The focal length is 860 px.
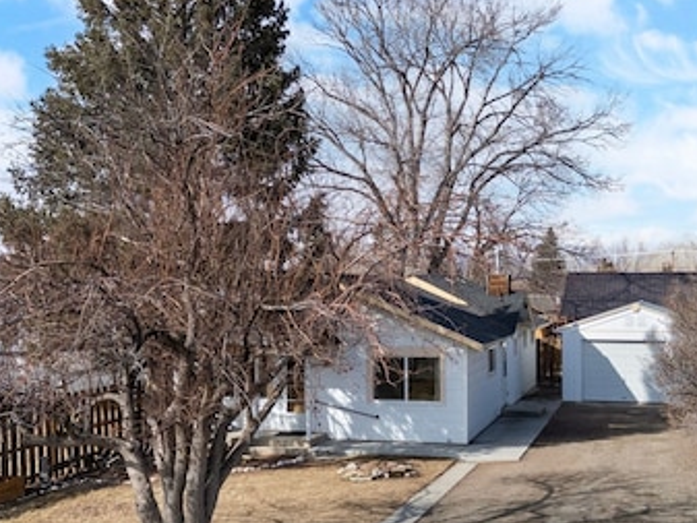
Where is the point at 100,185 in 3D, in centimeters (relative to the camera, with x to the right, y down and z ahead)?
(-304, -93, 1084)

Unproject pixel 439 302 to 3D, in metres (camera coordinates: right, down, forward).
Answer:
(2.34, 1.06, 21.74)

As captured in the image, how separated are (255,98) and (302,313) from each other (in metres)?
6.76

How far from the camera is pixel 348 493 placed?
1318 centimetres

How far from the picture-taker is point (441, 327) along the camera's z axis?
17446 millimetres

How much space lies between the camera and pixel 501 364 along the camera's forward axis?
22.9 meters

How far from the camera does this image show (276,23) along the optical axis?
17.5 metres

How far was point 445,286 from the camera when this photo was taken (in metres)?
24.5

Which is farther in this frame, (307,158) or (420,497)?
(307,158)

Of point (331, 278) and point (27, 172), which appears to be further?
point (27, 172)

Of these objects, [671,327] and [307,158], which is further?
[671,327]

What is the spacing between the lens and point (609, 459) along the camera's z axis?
51.4ft

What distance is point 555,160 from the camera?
2826 centimetres

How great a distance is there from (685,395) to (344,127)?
2119 centimetres

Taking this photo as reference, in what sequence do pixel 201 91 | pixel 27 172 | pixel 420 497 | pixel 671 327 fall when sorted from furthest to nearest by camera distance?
pixel 671 327 > pixel 27 172 > pixel 420 497 > pixel 201 91

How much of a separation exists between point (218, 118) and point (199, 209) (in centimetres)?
142

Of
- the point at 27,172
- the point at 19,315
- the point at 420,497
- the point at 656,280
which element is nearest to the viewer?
the point at 19,315

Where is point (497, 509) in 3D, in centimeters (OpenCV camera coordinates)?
(208, 346, 1169)

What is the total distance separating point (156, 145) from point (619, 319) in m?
19.6

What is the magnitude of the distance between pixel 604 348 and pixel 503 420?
6.01 meters

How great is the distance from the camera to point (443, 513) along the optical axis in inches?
454

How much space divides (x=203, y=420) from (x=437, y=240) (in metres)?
2.88

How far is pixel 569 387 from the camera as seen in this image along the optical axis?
84.9 feet
